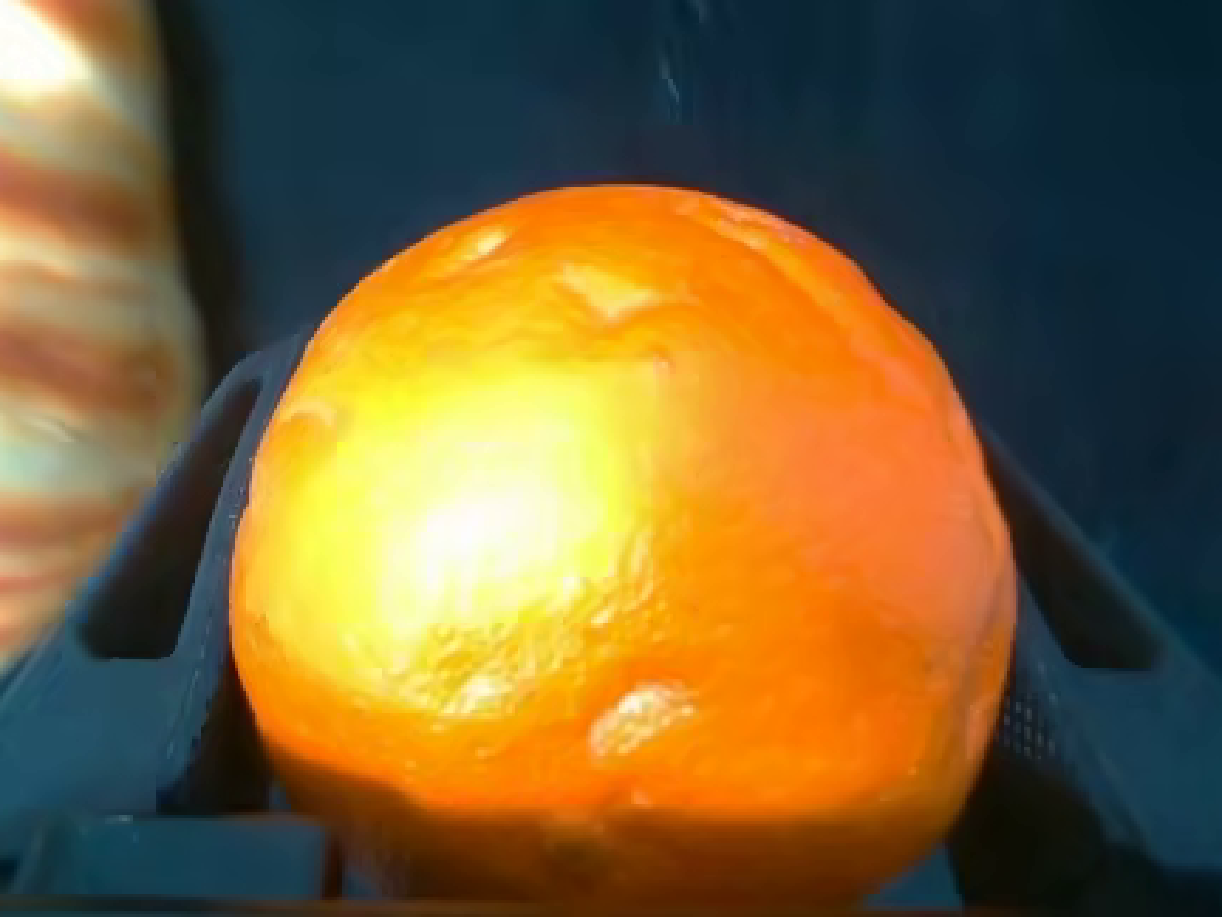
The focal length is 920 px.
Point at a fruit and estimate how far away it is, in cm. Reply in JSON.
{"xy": [620, 615], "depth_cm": 6.2}
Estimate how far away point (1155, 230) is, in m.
0.157
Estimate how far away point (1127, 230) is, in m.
0.158
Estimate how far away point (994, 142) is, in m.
0.155
